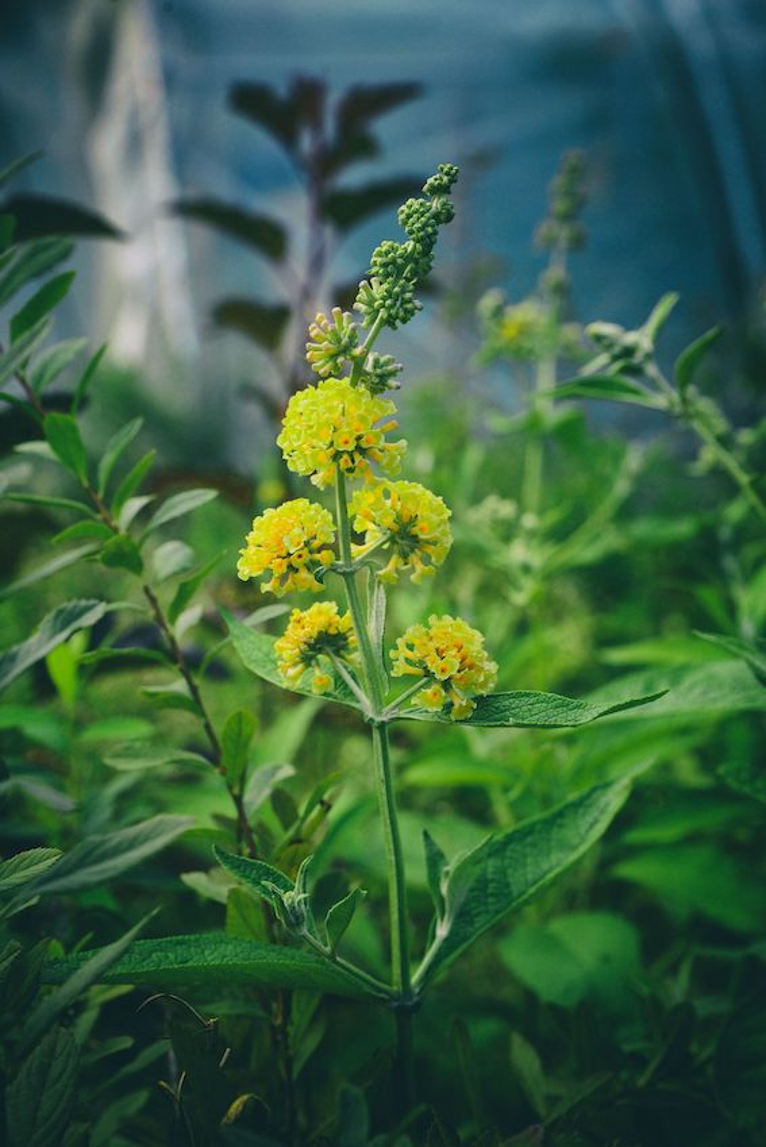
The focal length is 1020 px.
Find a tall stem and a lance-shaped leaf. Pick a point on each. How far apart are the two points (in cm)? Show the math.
Tall stem: at (384, 812), depth ≈ 18.9 cm
Lance-shaped leaf: at (214, 967), depth ≈ 17.5 cm
Difference in the image plane ≈ 3.7 cm
Depth difference = 18.9 - 17.5 = 1.4 cm
Straight-line distance = sqrt(difference in the image plane^2 + depth difference^2) = sqrt(3.7^2 + 1.4^2) = 4.0 cm
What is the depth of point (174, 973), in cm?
17.4
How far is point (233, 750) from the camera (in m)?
0.216
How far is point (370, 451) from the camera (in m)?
0.181
